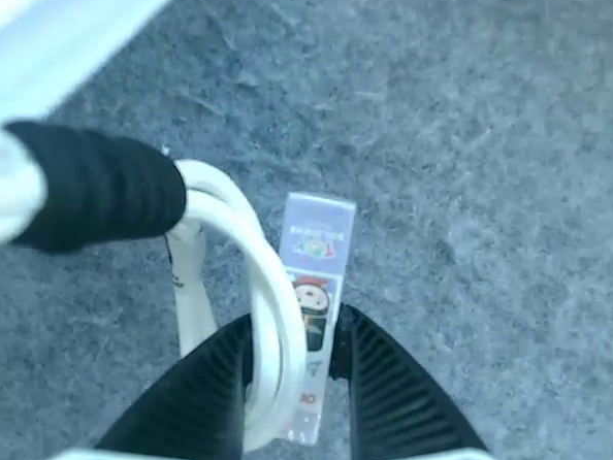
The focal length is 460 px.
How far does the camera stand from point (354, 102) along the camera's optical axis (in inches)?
6.55

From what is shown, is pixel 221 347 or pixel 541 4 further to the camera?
pixel 541 4

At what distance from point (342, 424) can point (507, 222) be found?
94 mm

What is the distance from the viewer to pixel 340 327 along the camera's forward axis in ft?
0.397

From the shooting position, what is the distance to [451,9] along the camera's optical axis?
0.165 m

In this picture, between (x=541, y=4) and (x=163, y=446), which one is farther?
(x=541, y=4)

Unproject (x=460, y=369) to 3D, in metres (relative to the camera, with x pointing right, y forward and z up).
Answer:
(0.055, 0.165, -0.050)

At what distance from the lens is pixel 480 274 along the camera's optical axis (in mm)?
164

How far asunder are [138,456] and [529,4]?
0.593ft

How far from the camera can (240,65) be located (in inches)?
6.63

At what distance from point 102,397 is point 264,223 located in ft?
0.283

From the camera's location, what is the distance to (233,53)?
16.9cm

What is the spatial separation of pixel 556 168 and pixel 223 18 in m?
0.131

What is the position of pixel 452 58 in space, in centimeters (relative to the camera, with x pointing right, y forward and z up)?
(5.2, 16.5, 6.1)

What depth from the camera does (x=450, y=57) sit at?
0.541 ft

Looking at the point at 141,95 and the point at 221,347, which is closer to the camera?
the point at 221,347

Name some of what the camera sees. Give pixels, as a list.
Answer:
- paper tag [316,284]

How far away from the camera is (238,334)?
0.117m
